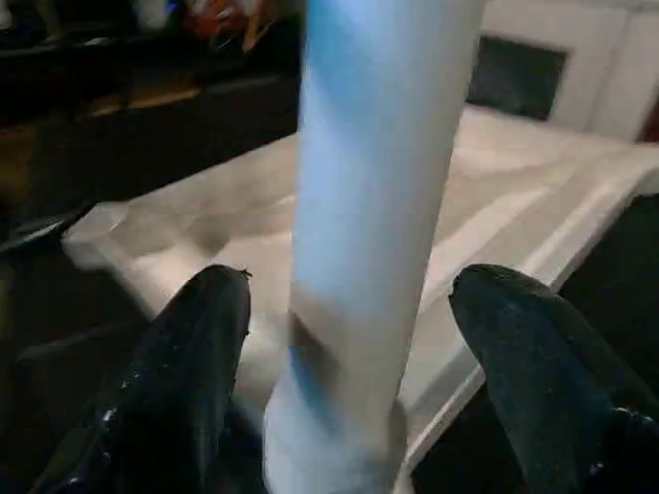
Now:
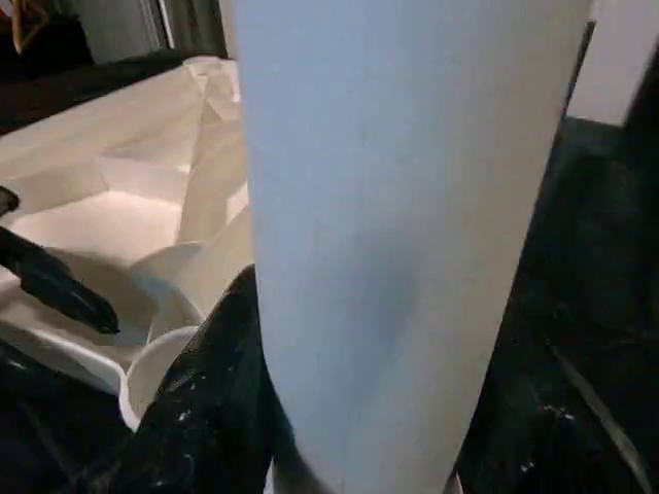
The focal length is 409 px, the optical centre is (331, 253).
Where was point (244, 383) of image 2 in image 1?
on the gripper
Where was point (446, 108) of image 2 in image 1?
out of view
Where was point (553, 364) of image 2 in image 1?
on the gripper
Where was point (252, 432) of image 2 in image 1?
on the gripper
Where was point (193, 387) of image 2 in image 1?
on the gripper
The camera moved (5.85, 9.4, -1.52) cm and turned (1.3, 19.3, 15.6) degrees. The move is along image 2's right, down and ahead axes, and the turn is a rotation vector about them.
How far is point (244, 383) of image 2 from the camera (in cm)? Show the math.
Same point in image 1: it moves with the camera, so can't triangulate
Estimated depth ≈ 6.2 cm
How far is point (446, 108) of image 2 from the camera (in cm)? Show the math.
Same point in image 1: out of view, so can't triangulate
Estimated depth ≈ 4.2 cm
